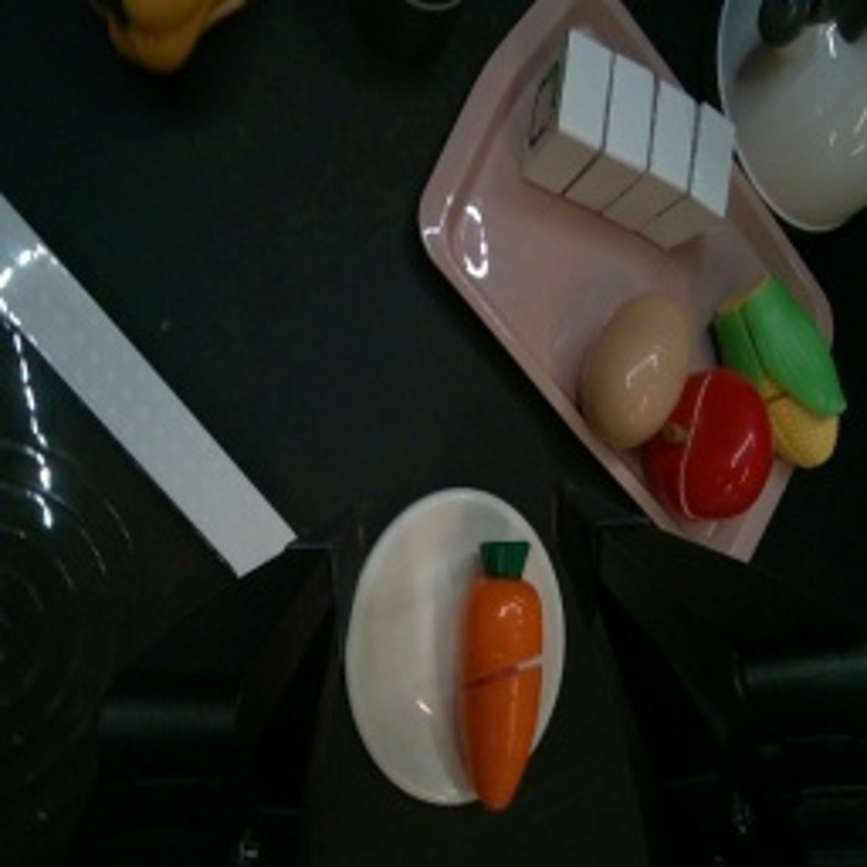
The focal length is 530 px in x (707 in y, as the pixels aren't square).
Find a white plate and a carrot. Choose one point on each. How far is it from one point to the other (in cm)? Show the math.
White plate: pixel (404, 729), depth ≈ 21.1 cm
Carrot: pixel (499, 682), depth ≈ 19.6 cm
Gap across the image ≈ 4.1 cm
Depth gap = 21.1 - 19.6 = 1.5 cm
Total distance = sqrt(gap across the image^2 + depth gap^2) = sqrt(4.1^2 + 1.5^2) = 4.4 cm
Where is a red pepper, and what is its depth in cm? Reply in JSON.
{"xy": [706, 445], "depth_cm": 23.2}
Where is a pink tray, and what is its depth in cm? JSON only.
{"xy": [482, 215], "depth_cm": 24.9}
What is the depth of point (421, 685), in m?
0.213
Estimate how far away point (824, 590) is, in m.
0.301
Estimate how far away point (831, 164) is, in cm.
26.6
